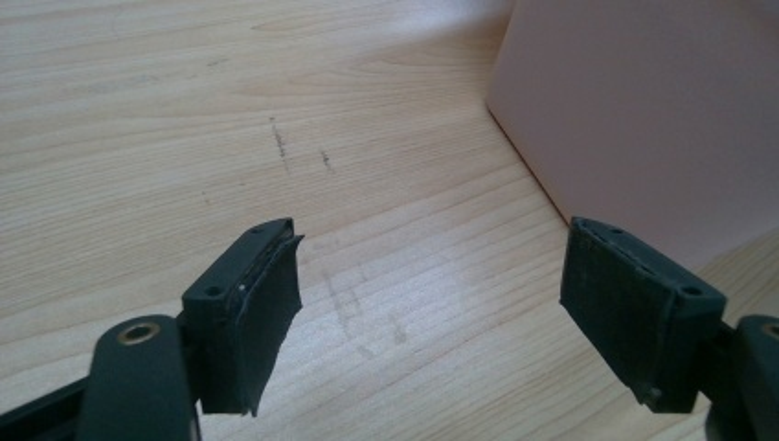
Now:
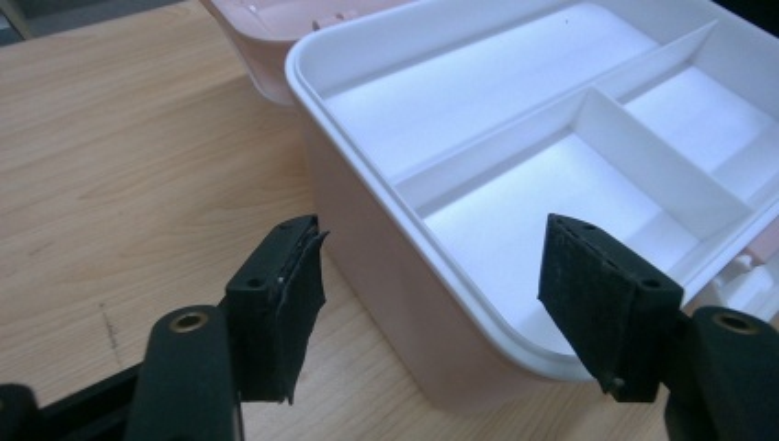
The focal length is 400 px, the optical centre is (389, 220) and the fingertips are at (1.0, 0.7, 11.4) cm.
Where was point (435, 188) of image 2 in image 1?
out of view
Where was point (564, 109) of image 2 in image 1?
out of view
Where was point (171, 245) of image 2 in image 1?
[337, 82]
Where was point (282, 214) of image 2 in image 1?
[443, 78]
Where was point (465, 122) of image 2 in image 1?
out of view
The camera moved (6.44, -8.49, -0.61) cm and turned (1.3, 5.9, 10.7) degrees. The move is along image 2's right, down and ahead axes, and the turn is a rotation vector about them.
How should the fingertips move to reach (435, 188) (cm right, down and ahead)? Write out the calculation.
In image 1: out of view, so can't triangulate
Estimated depth ≈ 16.2 cm
Right of the camera = (x - centre x) · depth / focal length = (435 - 389) · 16.2 / 400 = 1.9 cm
Down from the camera = (y - centre y) · depth / focal length = (188 - 220) · 16.2 / 400 = -1.3 cm
Offset = (right, down, depth) - fingertips = (1.9, -1.3, 16.2) - (1.0, 0.7, 11.4) = (0.9, -2.0, 4.8) cm
If I closed now, would that point be between the fingertips? no
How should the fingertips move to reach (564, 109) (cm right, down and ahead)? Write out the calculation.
In image 1: out of view, so can't triangulate
Estimated depth ≈ 17.9 cm
Right of the camera = (x - centre x) · depth / focal length = (564 - 389) · 17.9 / 400 = 7.8 cm
Down from the camera = (y - centre y) · depth / focal length = (109 - 220) · 17.9 / 400 = -5.0 cm
Offset = (right, down, depth) - fingertips = (7.8, -5.0, 17.9) - (1.0, 0.7, 11.4) = (6.8, -5.7, 6.5) cm
If I closed now, would that point be between the fingertips? no
